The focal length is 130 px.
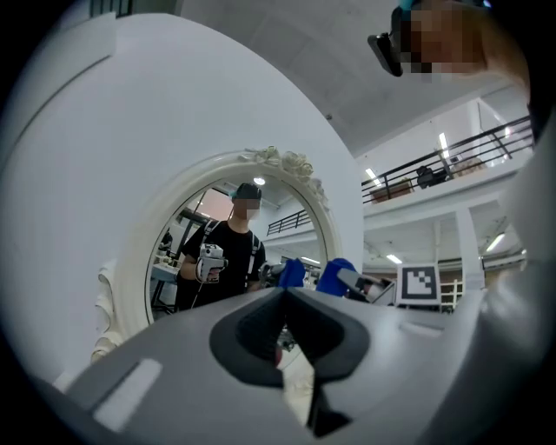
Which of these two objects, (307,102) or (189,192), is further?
(307,102)

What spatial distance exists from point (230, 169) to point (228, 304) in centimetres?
27.0

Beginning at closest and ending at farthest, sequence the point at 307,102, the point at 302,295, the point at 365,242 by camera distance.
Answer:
the point at 302,295 → the point at 307,102 → the point at 365,242

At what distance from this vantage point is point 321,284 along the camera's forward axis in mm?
271

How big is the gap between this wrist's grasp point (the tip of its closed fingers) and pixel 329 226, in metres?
0.317

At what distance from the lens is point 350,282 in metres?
0.217

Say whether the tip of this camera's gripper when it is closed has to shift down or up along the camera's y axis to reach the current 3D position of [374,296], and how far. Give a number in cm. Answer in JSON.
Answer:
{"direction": "down", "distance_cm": 6.1}

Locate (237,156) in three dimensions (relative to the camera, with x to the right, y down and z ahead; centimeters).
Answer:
(-9.7, -15.1, 27.1)

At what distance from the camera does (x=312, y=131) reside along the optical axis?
1.751ft

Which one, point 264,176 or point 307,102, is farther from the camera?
point 307,102

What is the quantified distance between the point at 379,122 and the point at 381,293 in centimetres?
411.5

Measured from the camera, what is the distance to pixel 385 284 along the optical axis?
0.162 m

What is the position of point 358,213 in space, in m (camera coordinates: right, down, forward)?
(0.405, -0.052, 0.622)

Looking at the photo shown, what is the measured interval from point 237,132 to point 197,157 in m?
0.146

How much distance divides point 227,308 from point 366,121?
426.4 centimetres

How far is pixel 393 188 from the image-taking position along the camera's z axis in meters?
2.157

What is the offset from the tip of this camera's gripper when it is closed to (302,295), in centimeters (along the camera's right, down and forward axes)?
(0.9, 0.3, -1.7)

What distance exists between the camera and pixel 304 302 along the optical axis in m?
0.085

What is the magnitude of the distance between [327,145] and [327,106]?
3659 mm

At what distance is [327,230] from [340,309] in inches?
13.74

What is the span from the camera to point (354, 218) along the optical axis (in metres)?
0.584

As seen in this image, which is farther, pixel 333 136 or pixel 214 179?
pixel 333 136

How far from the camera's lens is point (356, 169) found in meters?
0.762

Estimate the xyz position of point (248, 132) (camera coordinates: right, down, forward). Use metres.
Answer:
(-0.093, -0.261, 0.325)

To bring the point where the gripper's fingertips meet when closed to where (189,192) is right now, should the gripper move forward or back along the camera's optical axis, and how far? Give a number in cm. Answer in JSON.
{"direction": "forward", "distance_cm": 11.3}

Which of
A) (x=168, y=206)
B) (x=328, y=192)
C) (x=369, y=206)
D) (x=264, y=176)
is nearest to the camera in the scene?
(x=168, y=206)

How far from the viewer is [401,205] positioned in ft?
5.754
